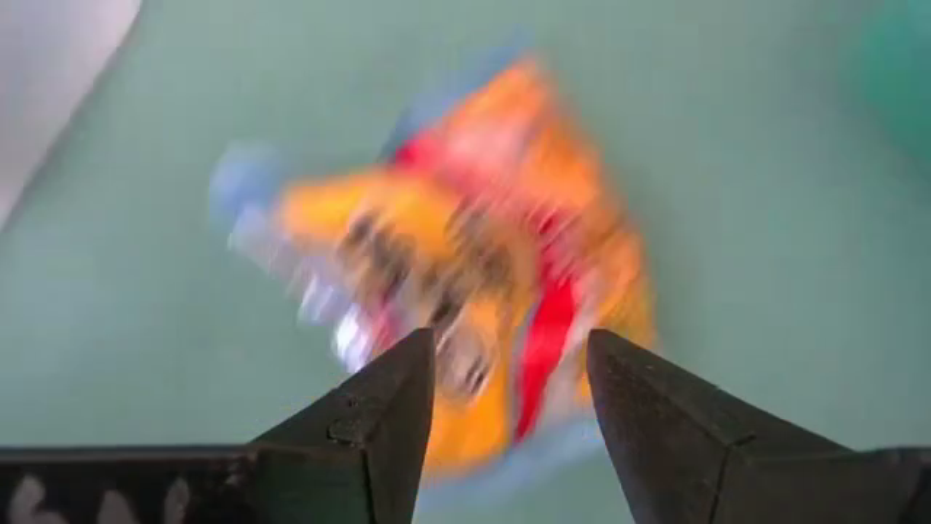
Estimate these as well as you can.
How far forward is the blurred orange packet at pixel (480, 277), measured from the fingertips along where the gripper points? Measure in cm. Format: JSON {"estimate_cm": 5.7}
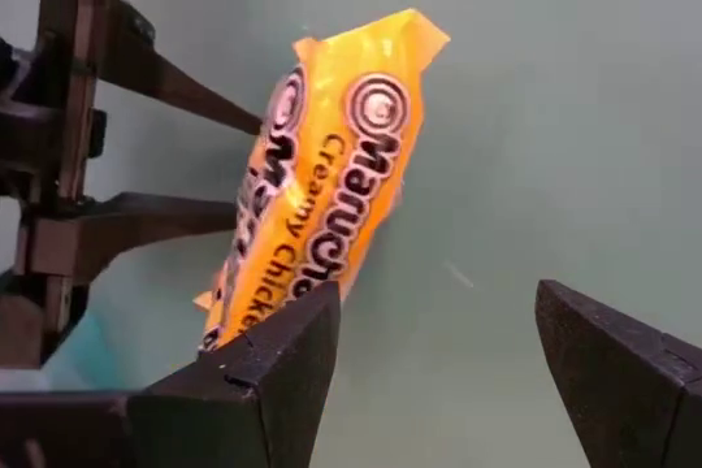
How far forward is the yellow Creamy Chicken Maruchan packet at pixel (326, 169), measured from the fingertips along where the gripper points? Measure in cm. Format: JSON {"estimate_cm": 1.4}
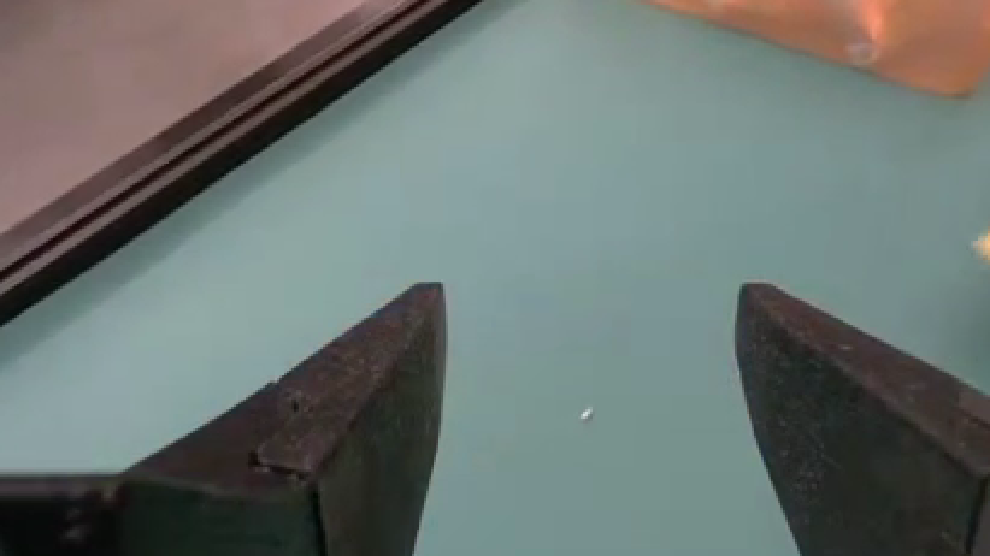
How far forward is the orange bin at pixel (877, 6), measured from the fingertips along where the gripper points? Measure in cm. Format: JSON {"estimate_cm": 27.4}
